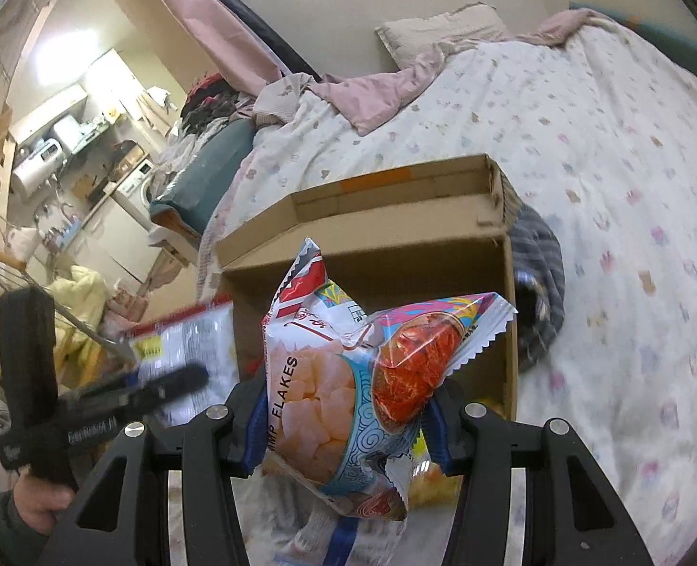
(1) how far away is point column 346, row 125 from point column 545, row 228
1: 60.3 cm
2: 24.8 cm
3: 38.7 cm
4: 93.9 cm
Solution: 1
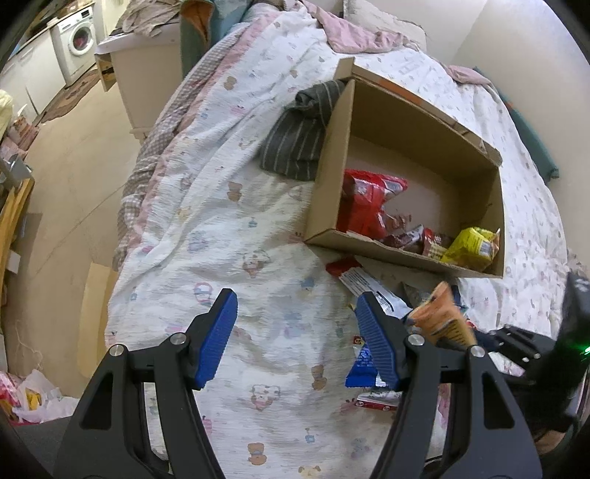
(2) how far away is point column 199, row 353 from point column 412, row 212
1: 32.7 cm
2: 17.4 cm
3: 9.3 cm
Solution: 1
